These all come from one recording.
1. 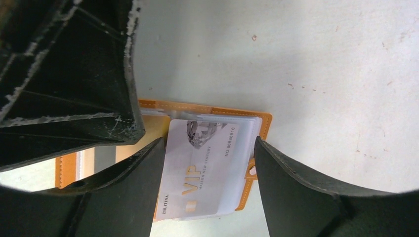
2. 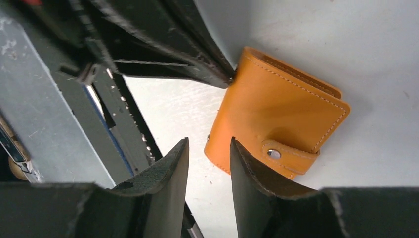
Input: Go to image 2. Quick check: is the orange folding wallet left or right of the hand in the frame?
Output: Right
